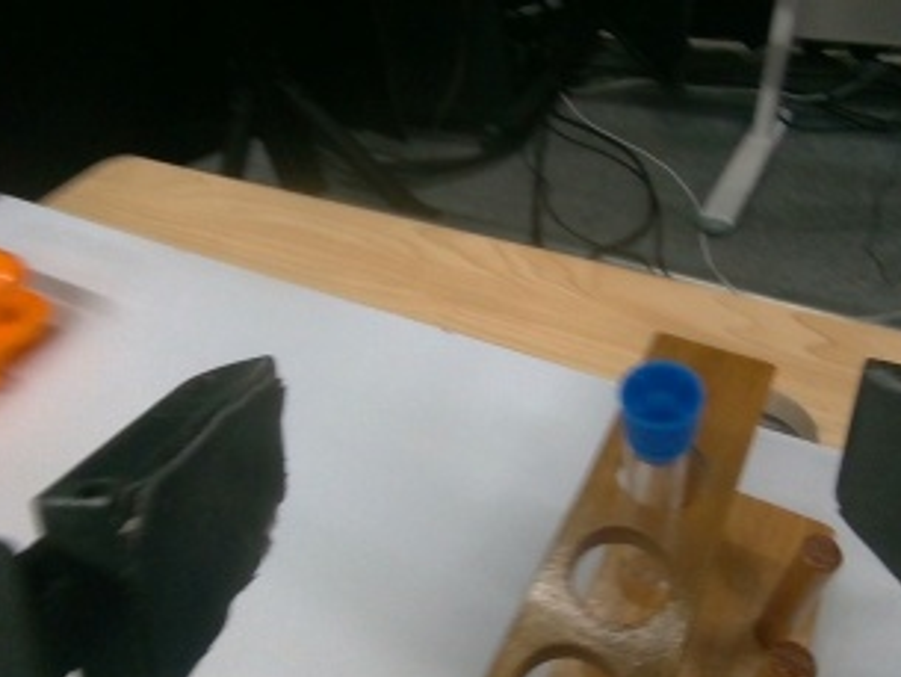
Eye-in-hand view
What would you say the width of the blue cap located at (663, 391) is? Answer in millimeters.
15
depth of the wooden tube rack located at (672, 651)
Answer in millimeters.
133
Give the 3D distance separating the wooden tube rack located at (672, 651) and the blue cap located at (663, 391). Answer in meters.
0.054
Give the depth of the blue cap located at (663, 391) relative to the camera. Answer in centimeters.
12.9
